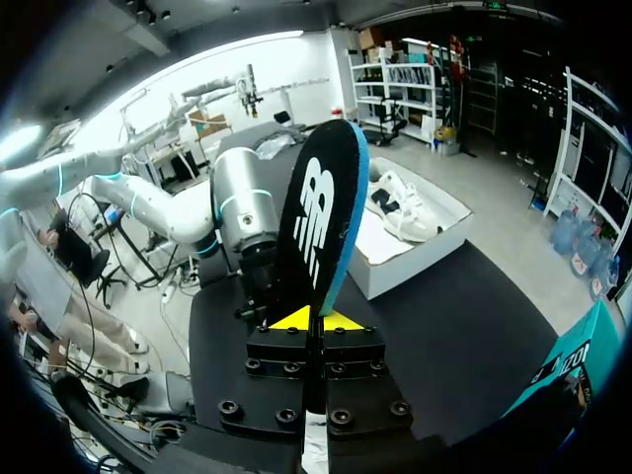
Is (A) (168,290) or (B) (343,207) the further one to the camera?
(A) (168,290)

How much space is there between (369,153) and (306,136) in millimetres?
1950

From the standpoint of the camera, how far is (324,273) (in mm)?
97

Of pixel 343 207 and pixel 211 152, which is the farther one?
pixel 211 152

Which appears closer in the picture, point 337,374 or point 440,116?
point 337,374

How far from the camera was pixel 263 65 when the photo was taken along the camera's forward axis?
3117 mm

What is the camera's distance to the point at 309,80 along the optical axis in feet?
11.736

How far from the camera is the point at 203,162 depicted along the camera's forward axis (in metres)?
3.769

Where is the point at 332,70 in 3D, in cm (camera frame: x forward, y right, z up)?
(361.2, 31.2, 360.1)

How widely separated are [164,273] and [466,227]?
2.218 m

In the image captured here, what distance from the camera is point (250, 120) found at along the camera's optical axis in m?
3.505

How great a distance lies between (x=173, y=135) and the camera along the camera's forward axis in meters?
1.144

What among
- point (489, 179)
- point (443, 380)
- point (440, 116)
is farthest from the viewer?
point (440, 116)

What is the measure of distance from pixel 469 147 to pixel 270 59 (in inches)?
164.97

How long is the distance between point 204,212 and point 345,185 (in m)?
0.323

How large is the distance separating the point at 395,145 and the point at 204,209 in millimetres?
3456

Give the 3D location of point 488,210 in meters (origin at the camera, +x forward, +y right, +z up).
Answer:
(1.580, 1.708, 0.222)

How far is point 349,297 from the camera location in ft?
1.282

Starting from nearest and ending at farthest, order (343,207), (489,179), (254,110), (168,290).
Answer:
1. (343,207)
2. (254,110)
3. (168,290)
4. (489,179)

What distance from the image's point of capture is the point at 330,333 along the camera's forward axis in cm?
8.4

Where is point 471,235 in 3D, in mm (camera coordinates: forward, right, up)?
(1411, 1283, -21)

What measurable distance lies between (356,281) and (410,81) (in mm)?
3628

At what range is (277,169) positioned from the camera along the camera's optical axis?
0.956 meters
